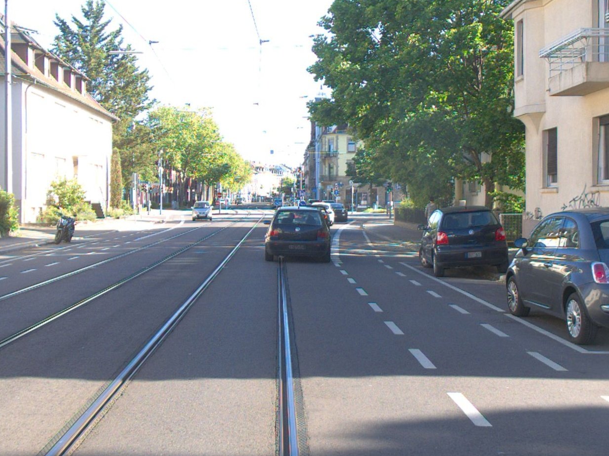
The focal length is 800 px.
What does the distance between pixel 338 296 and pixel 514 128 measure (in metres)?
13.0

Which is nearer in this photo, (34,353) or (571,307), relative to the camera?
(34,353)

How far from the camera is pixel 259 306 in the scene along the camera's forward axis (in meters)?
11.8

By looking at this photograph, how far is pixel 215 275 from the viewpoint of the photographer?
55.5 ft

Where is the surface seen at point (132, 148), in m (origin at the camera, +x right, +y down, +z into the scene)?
(-14.62, -6.45, 67.67)

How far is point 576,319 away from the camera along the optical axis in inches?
375

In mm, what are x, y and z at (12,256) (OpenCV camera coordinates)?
(-8993, 819, 24573)

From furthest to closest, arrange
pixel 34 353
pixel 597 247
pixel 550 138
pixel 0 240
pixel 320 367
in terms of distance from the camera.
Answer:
pixel 0 240 → pixel 550 138 → pixel 597 247 → pixel 34 353 → pixel 320 367

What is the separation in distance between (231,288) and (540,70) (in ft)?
39.5

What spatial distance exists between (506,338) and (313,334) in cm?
226

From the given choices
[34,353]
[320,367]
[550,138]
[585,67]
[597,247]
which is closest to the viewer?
[320,367]

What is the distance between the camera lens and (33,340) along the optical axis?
29.4ft

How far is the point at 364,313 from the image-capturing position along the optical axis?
11.3 metres

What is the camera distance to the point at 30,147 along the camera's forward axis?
42.2 meters

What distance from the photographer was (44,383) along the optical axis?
683cm

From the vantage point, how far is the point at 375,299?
13.0 m

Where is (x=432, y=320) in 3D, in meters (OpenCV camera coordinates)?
(1.70, 1.17, 10.73)

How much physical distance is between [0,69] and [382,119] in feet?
78.1

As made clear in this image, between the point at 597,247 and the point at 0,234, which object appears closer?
the point at 597,247

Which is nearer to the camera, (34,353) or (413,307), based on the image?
(34,353)

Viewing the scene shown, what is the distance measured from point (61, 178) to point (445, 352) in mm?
40466

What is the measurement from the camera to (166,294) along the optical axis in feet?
43.3

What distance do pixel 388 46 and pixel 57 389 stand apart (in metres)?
26.7
